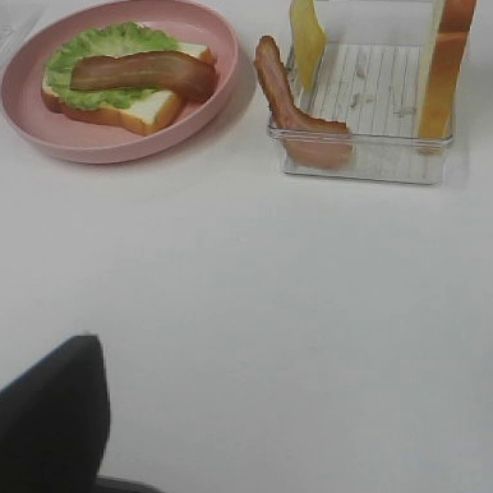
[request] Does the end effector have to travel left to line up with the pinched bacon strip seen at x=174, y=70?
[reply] yes
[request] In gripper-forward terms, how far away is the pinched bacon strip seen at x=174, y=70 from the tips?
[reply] 44.0 cm
